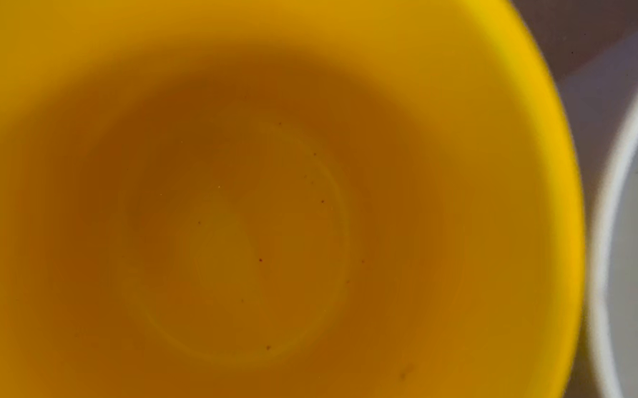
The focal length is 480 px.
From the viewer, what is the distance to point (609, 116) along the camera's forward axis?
7.2 centimetres

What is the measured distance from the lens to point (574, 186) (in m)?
0.06

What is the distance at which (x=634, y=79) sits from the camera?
70mm

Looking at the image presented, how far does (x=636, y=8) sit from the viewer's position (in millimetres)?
166

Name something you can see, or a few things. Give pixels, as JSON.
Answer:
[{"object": "upright yellow mug", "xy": [202, 248]}]
